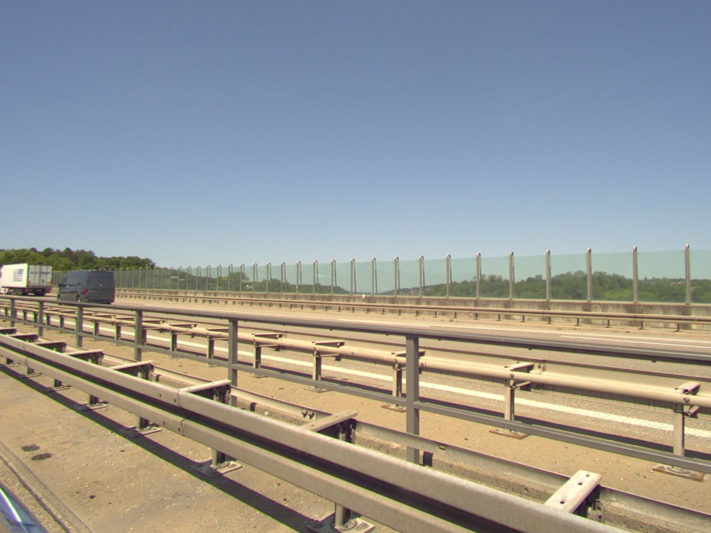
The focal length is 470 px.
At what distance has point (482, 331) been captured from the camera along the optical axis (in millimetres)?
18740

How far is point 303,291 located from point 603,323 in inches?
874

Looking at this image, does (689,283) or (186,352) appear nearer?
(186,352)

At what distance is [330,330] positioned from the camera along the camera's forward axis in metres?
17.6

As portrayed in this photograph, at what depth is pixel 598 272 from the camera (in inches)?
846

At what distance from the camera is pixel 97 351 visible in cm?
954

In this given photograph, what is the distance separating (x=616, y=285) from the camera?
20.8 meters

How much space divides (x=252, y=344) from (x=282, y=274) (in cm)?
3092

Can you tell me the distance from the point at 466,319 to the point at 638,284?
28.0 feet

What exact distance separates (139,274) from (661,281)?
54560 millimetres

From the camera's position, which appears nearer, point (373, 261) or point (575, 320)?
point (575, 320)

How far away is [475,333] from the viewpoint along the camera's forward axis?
1725cm

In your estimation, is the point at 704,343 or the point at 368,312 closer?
the point at 704,343

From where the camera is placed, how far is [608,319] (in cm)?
2002

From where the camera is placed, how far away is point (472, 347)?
12.3m

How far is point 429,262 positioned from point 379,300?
15.0ft

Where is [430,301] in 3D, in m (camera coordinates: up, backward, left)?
(-2.05, -27.95, -4.48)

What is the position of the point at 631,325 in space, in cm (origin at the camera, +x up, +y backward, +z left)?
(-258, -2035, -1233)

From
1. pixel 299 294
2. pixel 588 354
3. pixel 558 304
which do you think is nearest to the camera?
pixel 588 354

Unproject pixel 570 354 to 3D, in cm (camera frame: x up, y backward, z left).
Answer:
(-205, -1092, -513)

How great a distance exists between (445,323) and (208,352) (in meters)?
16.3

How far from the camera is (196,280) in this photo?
48.1 m

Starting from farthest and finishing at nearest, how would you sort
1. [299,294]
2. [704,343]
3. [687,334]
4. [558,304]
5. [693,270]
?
1. [299,294]
2. [558,304]
3. [693,270]
4. [687,334]
5. [704,343]
